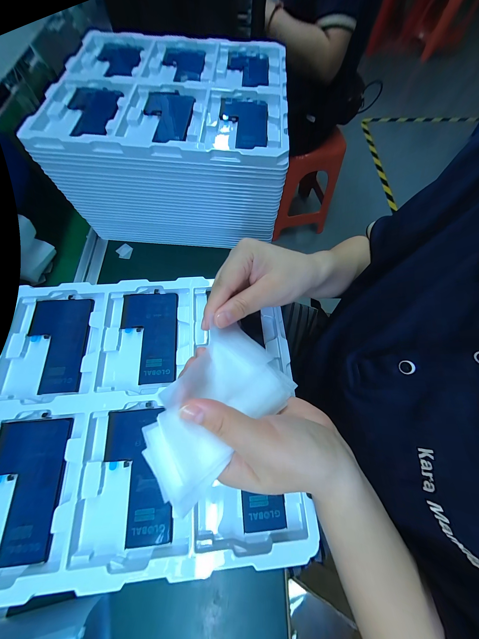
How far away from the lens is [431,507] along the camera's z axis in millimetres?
140

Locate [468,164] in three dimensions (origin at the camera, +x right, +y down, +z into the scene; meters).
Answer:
(0.188, -0.127, 0.167)

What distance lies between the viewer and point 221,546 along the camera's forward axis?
0.17m

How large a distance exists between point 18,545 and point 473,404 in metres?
0.37

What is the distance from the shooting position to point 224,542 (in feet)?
0.58

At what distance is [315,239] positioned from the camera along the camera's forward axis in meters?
1.61

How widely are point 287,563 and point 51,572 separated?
18.9cm

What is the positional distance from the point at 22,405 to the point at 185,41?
0.58m

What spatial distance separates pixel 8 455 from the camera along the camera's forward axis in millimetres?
195

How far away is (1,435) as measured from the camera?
20.0cm

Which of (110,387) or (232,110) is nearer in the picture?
(110,387)

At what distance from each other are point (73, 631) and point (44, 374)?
24.0 centimetres

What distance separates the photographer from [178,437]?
0.12m

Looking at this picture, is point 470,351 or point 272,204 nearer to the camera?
point 470,351

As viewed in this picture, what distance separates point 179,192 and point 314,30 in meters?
0.73

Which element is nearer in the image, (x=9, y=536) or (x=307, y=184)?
(x=9, y=536)

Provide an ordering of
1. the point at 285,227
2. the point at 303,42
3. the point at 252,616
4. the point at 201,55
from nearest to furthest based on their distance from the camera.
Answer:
the point at 252,616
the point at 201,55
the point at 303,42
the point at 285,227

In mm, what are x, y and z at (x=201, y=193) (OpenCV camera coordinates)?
(-54, -178, 290)

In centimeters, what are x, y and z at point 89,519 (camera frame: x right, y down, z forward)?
(-13.4, 17.7, 18.1)

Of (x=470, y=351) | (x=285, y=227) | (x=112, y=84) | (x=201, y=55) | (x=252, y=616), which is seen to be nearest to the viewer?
(x=470, y=351)

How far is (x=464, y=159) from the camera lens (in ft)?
0.56

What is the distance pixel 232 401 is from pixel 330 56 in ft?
3.15

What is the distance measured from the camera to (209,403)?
13.4cm
